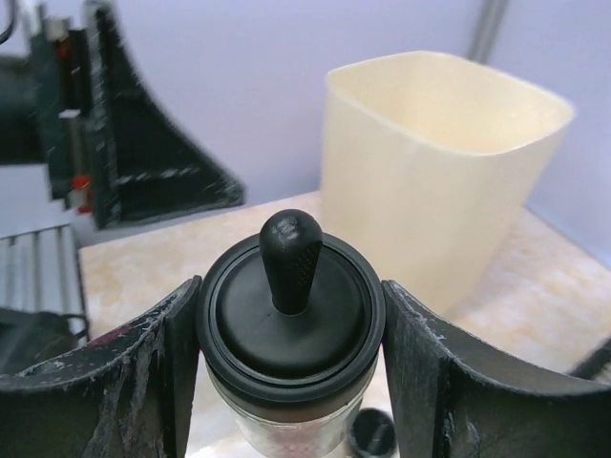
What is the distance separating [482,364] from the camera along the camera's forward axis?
0.077 m

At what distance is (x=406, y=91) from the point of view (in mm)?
504

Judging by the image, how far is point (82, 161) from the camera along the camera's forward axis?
0.621 feet

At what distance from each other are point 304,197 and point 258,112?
160 mm

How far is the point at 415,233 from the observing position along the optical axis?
385 millimetres

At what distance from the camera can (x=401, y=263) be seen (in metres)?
0.419

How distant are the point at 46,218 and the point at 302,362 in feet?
1.983

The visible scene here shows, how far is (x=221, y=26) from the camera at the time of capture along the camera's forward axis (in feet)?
1.751

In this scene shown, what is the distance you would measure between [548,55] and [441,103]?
0.967 feet

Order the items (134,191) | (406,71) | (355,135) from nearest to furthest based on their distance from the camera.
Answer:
(134,191)
(355,135)
(406,71)

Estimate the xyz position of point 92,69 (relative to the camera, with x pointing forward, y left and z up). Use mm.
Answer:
(175, 91, 68)

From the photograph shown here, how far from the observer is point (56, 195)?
0.198 meters

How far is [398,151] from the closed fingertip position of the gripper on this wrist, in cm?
23.3

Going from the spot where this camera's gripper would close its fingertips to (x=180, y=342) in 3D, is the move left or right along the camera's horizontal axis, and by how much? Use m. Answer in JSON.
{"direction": "left", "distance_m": 0.029}

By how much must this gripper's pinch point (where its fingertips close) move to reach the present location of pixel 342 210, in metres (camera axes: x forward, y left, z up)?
(0.308, -0.044, 0.042)

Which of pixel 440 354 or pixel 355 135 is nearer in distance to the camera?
pixel 440 354

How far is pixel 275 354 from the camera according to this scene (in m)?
0.117

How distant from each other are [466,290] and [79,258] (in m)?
0.523

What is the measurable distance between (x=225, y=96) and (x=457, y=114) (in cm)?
32.0

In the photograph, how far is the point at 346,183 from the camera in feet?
1.409

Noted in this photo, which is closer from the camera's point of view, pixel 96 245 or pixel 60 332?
pixel 60 332

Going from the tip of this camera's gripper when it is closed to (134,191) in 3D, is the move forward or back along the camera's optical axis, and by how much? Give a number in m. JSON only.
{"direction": "forward", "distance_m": 0.058}

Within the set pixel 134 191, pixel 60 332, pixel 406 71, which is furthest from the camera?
pixel 406 71

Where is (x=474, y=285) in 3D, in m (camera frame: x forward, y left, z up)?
(0.545, -0.225, -0.075)

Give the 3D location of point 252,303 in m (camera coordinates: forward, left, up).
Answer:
(0.124, 0.016, -0.023)

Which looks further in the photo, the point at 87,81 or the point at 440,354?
the point at 87,81

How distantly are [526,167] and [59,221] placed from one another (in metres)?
0.610
